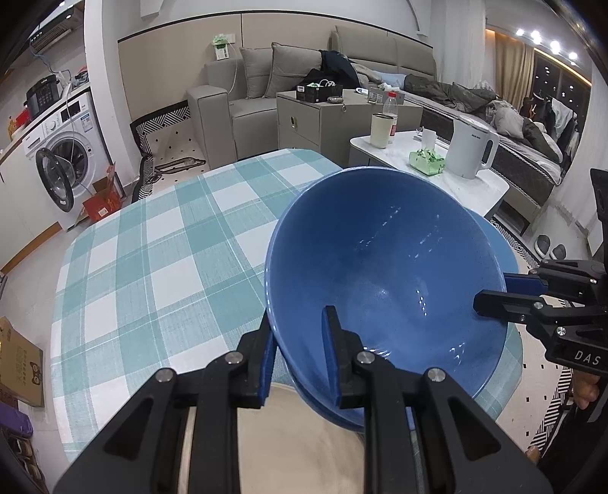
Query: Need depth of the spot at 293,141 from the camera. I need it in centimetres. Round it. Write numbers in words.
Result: One hundred eleven centimetres.
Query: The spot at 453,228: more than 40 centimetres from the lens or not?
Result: Nope.
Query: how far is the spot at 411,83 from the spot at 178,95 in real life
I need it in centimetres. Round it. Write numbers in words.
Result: Two hundred nine centimetres.
